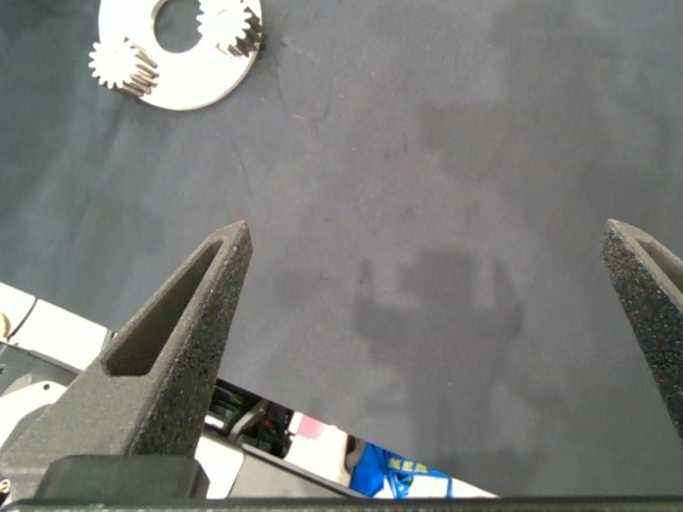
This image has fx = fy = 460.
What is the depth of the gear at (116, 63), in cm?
35.9
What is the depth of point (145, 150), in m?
0.392
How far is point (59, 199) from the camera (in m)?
0.403
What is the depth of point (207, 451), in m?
0.413
